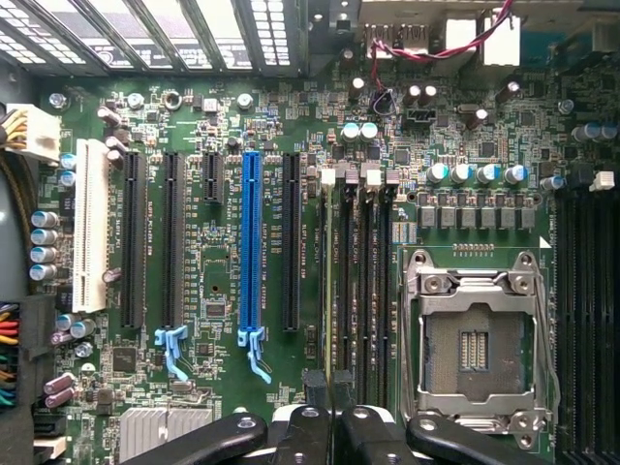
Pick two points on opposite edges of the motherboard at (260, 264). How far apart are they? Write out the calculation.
Actual size ≈ 27.2 cm
Edges: (34, 266), (555, 262)
Size in pixels = √((555 − 34)² + (266 − 262)²) = 521 px
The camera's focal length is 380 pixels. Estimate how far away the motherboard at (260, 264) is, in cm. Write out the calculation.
Depth = focal length × actual size / size in pixels = 380 × 27.2 / 521 = 19.8 cm
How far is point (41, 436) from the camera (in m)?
0.196
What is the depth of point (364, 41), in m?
0.193
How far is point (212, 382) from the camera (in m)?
0.200
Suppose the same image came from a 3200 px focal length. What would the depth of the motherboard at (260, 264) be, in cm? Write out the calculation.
Depth = focal length × actual size / size in pixels = 3200 × 27.2 / 521 = 167.1 cm
